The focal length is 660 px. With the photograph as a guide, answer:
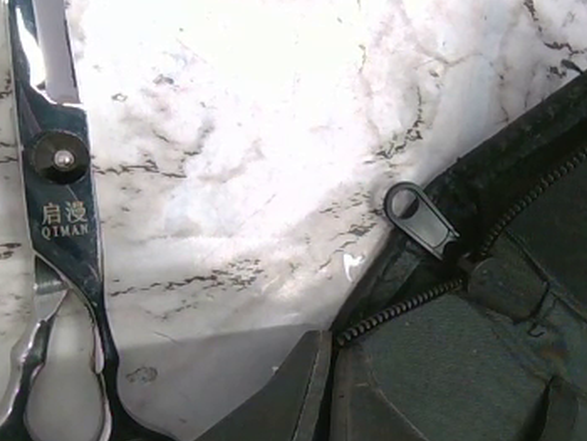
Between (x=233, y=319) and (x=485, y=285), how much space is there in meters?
0.065

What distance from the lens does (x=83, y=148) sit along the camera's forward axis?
0.366 ft

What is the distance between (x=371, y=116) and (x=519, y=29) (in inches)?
1.93

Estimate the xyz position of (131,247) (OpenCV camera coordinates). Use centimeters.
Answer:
(-3.0, 0.5, 12.7)

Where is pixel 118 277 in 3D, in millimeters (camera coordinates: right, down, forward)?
(-33, 11, 127)

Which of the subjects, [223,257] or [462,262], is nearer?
[223,257]

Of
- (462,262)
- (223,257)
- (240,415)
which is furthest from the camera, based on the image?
(462,262)

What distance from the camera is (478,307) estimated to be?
16.6cm

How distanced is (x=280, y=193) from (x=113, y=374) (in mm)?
49

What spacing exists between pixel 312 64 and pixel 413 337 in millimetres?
70

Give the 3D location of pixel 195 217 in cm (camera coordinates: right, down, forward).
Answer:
(-1.9, 0.0, 13.2)

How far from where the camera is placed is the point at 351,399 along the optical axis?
0.331ft

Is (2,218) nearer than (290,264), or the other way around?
(2,218)

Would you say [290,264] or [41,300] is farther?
[290,264]

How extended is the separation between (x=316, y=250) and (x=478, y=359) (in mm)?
60

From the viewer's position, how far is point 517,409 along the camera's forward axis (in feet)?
0.606

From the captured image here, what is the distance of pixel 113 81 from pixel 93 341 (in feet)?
0.156

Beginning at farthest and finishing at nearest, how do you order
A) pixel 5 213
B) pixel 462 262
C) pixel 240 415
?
pixel 462 262 > pixel 5 213 > pixel 240 415

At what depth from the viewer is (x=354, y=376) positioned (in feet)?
0.373

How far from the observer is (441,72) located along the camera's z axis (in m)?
0.155

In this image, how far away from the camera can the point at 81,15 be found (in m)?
0.117

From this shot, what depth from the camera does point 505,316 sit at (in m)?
0.172

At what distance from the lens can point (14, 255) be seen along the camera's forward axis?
118 mm
